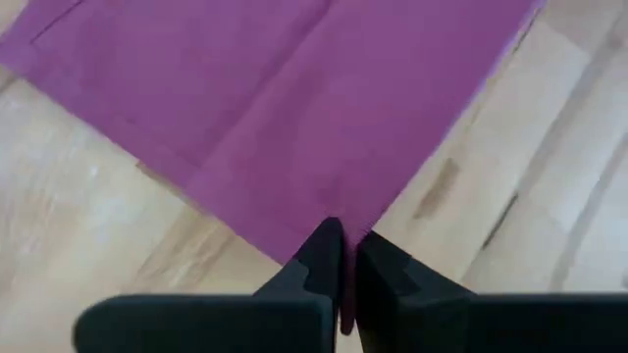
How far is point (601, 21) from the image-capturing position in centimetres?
20.6

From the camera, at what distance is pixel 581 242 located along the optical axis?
191 millimetres

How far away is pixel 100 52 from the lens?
15.6 cm

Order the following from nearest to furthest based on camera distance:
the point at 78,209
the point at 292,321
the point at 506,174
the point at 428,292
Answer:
the point at 292,321, the point at 428,292, the point at 78,209, the point at 506,174

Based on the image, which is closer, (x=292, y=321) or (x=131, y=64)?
(x=292, y=321)

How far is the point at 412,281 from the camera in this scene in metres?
0.063

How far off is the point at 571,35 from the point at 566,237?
0.422 ft

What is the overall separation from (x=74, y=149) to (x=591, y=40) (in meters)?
0.310

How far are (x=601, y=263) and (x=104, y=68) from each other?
300 mm

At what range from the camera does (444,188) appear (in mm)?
181

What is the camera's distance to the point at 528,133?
0.192m

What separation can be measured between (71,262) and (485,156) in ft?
0.742

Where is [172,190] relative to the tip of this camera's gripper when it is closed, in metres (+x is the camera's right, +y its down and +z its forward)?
(-0.083, -0.013, 0.050)

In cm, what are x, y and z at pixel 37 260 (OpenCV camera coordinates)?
(-13.2, 3.8, 14.9)

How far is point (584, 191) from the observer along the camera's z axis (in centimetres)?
19.4

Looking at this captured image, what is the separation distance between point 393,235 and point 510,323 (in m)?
0.142

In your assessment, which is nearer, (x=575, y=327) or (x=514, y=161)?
(x=575, y=327)

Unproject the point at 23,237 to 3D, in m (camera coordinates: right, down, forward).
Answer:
(-0.139, 0.027, 0.148)

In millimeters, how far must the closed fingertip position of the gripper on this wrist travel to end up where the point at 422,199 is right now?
85

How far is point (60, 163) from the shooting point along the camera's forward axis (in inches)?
6.04

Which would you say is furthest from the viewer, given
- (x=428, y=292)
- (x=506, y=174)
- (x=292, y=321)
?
(x=506, y=174)

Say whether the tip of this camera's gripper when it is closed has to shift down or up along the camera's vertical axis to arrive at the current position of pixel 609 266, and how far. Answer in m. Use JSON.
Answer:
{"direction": "down", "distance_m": 0.034}

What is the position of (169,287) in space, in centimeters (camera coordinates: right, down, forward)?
(-7.3, 5.3, 15.6)

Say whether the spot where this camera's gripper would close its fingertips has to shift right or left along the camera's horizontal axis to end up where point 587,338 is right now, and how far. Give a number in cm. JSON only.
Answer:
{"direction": "right", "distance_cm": 2.1}

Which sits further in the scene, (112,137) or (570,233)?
(570,233)

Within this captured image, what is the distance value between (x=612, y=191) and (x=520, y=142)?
7.0cm

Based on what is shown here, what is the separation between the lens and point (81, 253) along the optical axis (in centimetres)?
15.2
